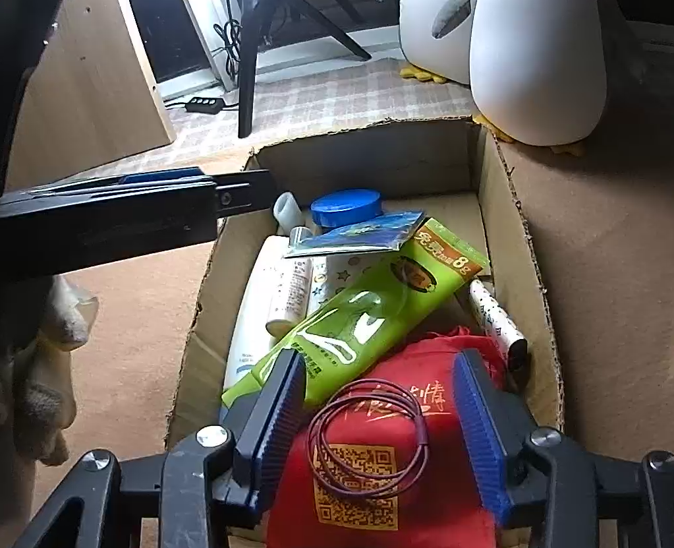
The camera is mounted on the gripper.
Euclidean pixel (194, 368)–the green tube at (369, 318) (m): 0.09
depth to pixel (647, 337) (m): 0.19
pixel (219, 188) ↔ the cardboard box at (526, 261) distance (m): 0.14
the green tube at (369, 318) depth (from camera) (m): 0.20
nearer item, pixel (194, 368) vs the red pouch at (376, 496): red pouch at (376, 496)
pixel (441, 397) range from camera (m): 0.16
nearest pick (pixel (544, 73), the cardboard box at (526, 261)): cardboard box at (526, 261)
